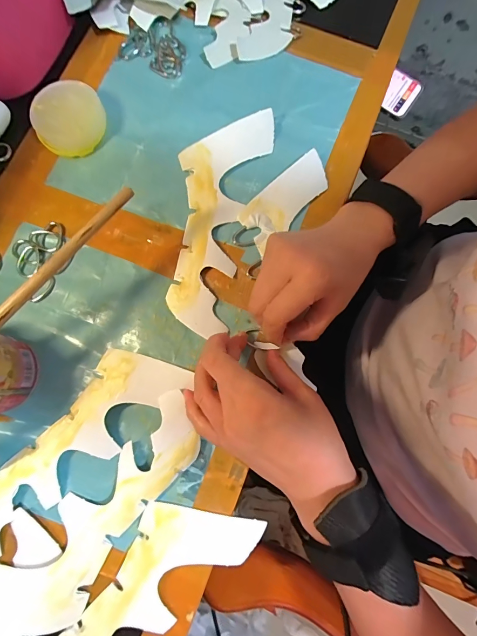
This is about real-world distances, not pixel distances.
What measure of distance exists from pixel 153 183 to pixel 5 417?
9.59 inches

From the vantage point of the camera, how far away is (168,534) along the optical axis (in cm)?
25.9

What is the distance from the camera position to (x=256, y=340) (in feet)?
0.974

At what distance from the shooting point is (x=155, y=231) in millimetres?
312

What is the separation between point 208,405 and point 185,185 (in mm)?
208

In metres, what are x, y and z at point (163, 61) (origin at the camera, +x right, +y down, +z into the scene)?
(-0.078, -0.267, 0.346)

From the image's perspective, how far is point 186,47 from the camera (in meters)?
0.352

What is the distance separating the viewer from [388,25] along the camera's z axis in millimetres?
545

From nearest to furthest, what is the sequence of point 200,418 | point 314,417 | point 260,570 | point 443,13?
1. point 314,417
2. point 200,418
3. point 260,570
4. point 443,13

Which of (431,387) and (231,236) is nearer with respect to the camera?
(431,387)

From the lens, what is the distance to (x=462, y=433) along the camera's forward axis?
19.8 centimetres

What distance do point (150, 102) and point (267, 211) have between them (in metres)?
0.170

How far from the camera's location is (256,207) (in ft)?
1.041

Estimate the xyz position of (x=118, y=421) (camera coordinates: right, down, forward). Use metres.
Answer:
(-0.100, 0.086, 0.277)

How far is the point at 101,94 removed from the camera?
340mm

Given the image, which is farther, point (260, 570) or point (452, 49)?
point (452, 49)

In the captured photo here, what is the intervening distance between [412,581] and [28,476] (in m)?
0.282

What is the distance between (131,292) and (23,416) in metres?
0.136

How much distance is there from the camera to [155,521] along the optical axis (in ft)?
0.864

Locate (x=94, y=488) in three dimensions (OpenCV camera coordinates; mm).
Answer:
(-117, 139, 270)

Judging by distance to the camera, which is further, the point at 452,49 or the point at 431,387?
the point at 452,49

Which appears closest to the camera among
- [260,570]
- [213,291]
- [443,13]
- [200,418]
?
[200,418]

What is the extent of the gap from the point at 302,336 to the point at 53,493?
0.778ft
